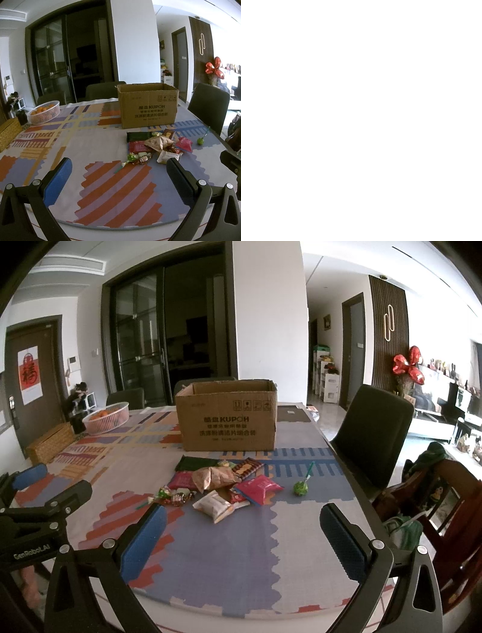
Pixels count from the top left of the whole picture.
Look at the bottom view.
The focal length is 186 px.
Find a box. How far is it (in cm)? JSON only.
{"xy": [226, 419], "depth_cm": 41.4}
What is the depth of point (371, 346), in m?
1.803
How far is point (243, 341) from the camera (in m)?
1.365
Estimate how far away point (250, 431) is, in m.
0.428
